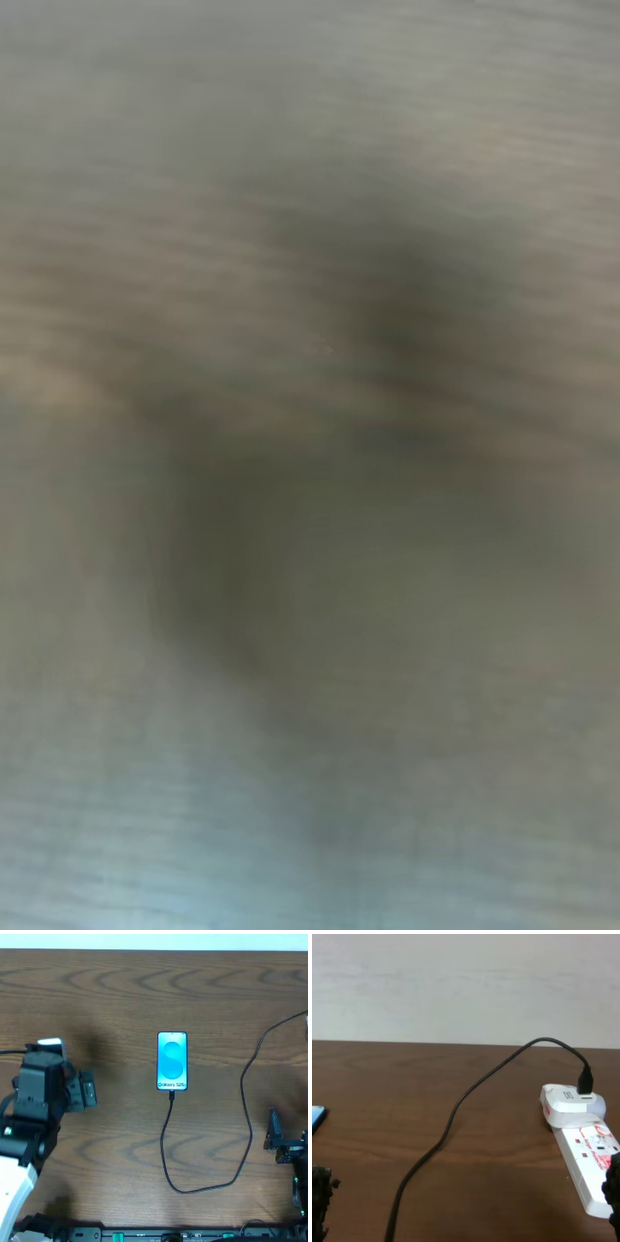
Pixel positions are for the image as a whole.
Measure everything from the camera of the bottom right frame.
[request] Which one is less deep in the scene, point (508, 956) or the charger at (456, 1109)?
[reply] The nearer one is the charger at (456, 1109).
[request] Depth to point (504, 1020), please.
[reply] 598 mm from the camera.
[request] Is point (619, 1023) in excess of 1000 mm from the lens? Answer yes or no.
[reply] No.
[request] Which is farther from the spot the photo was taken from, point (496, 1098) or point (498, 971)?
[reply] That's point (498, 971).
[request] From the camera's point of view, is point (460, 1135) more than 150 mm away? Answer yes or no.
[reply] Yes.
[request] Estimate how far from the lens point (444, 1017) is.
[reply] Roughly 596 mm from the viewpoint.
